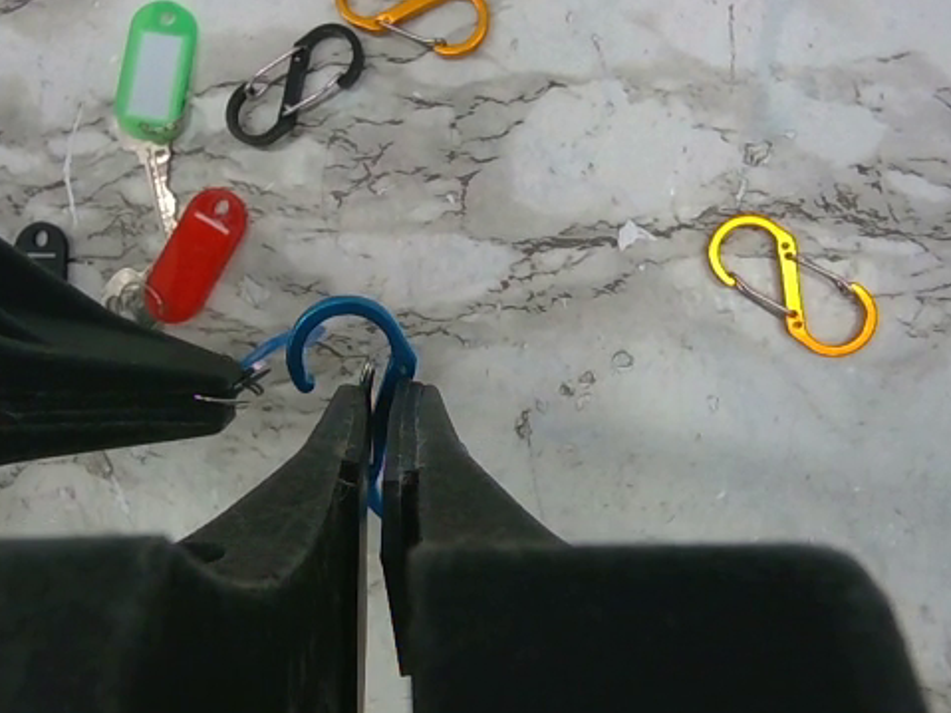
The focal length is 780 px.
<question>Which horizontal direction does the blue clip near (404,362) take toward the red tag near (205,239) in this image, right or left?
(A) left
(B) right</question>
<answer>(A) left</answer>
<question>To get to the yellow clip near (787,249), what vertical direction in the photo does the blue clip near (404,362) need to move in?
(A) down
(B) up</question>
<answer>(B) up</answer>
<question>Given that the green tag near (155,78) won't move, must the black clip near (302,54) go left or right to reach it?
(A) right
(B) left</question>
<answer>(B) left</answer>
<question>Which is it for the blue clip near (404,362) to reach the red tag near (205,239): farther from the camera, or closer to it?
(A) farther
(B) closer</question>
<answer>(A) farther</answer>
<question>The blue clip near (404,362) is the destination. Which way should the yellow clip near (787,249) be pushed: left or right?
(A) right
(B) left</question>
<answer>(B) left</answer>
